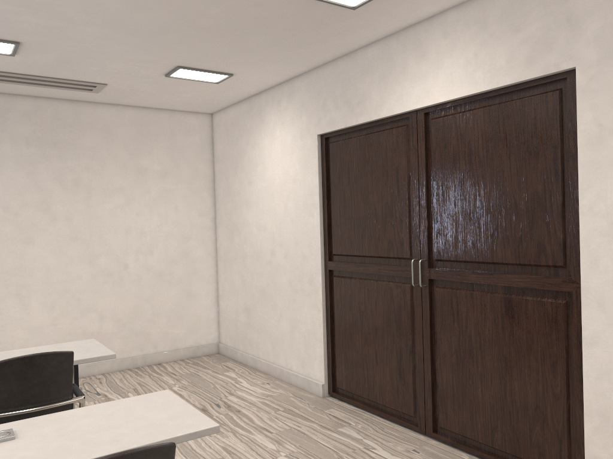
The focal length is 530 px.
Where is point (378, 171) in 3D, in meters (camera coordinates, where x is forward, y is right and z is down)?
(4.13, 0.56, -0.46)

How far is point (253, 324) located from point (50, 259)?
220 centimetres

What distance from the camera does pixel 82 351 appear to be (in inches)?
134

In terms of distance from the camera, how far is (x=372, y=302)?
424 centimetres

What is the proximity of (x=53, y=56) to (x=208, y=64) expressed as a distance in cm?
120

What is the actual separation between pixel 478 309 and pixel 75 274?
164 inches

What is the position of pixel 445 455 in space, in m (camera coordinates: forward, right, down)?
(3.50, 0.91, 1.49)

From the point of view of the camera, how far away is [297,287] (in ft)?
16.5

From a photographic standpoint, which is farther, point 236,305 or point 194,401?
point 236,305

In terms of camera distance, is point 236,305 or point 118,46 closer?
point 118,46

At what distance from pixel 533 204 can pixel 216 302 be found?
4.33 m

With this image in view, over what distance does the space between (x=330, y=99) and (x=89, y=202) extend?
2.90 meters

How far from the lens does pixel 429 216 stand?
12.3ft

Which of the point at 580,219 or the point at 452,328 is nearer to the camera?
the point at 580,219

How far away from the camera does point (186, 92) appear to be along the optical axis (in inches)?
213

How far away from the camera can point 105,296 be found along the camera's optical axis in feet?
18.9

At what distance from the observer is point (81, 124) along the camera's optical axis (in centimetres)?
564

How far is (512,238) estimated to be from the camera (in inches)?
125

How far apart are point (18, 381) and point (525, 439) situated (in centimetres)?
284

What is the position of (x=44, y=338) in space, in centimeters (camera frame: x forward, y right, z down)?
(542, -268, 111)

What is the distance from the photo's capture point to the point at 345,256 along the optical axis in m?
4.53

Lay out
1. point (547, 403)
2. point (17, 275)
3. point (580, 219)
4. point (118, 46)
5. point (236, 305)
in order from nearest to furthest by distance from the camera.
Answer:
point (580, 219), point (547, 403), point (118, 46), point (17, 275), point (236, 305)

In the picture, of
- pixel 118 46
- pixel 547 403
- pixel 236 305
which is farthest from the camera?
pixel 236 305
